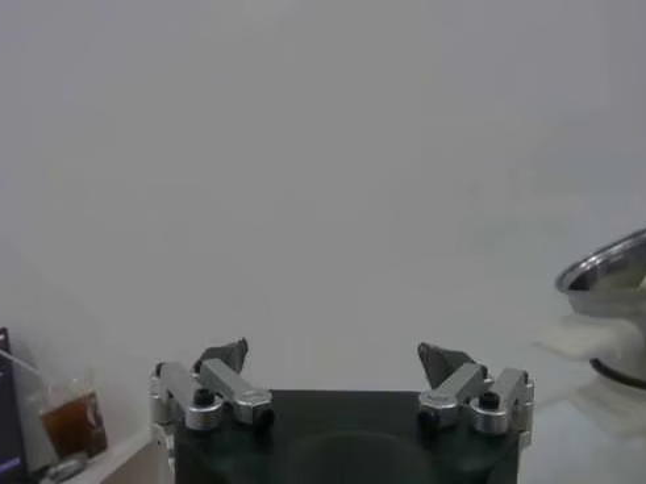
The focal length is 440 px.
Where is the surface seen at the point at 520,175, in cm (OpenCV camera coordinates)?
(30.1, -10.1, 66.7)

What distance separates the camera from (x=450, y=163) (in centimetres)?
67.4

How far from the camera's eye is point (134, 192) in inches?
28.14

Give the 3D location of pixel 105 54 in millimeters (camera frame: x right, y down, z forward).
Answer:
(-361, -311, 715)

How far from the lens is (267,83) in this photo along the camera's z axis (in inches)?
27.36

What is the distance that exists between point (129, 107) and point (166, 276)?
0.942 ft

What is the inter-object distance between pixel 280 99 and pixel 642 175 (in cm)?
56.4

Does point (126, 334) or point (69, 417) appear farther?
point (126, 334)

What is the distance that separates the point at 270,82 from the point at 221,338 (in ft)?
1.38

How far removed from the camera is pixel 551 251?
66.1cm

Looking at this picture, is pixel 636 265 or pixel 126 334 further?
pixel 126 334

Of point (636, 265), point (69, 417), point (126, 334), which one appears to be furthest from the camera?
point (126, 334)

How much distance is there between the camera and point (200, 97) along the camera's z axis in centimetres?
70.3

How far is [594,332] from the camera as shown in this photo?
31.2 centimetres

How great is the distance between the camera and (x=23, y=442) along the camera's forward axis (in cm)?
69.1

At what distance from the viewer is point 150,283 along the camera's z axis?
713 millimetres

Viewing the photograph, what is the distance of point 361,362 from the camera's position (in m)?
0.68

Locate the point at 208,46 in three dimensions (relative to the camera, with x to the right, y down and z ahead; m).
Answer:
(-0.185, -0.315, 0.701)

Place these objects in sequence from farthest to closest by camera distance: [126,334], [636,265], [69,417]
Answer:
[126,334]
[69,417]
[636,265]

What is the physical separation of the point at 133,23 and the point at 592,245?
0.81 metres

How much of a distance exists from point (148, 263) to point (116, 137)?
0.22 meters

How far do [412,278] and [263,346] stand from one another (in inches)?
10.22
